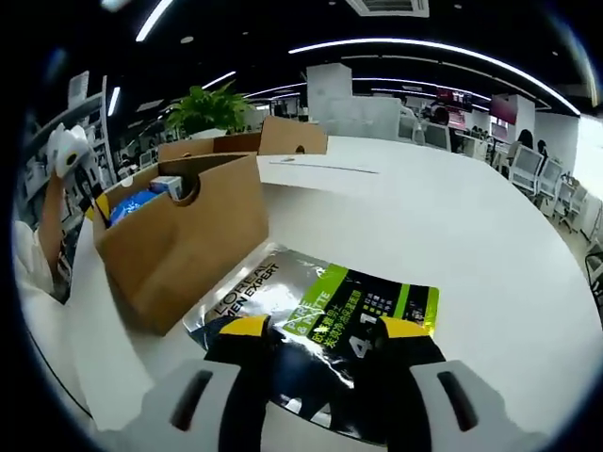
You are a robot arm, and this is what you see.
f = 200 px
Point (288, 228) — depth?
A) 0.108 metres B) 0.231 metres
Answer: B
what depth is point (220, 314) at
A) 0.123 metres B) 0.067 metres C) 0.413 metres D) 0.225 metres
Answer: A
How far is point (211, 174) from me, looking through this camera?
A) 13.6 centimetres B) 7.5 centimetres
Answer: A
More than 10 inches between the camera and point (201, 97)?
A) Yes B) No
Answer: A
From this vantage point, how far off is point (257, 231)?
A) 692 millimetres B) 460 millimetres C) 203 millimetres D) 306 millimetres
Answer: C
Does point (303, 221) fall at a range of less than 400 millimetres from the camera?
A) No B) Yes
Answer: B
